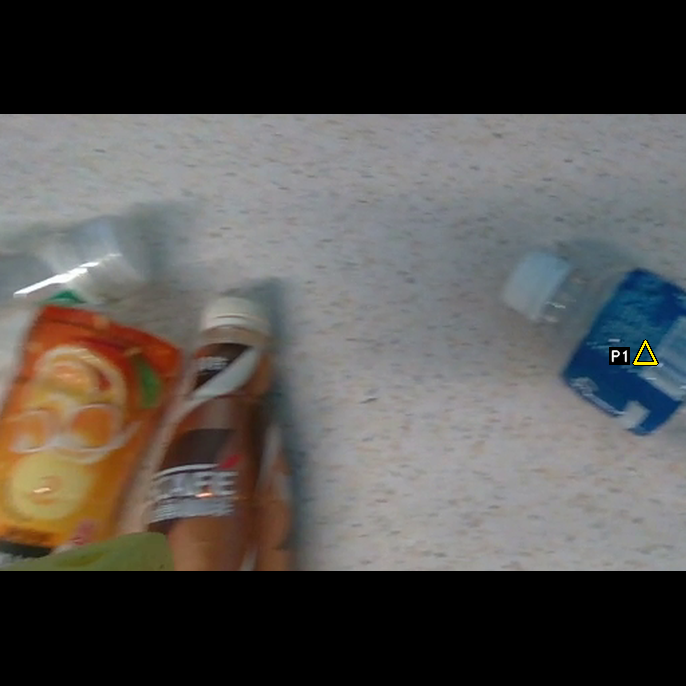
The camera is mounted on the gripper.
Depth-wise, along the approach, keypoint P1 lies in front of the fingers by 119 mm.
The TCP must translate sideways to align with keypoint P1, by 86 mm right.
